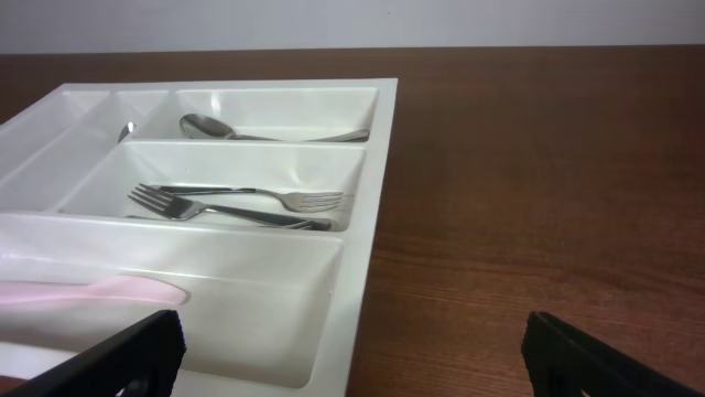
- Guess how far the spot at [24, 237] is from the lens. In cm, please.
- 29.6 cm or so.
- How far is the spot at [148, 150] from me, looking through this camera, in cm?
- 34.7 cm from the camera.
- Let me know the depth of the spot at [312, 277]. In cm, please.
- It's roughly 24.9 cm from the lens.
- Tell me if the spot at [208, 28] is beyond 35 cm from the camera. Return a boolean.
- True
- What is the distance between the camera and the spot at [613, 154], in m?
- The depth is 0.344 m.
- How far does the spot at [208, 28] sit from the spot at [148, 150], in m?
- I'd say 0.370 m.
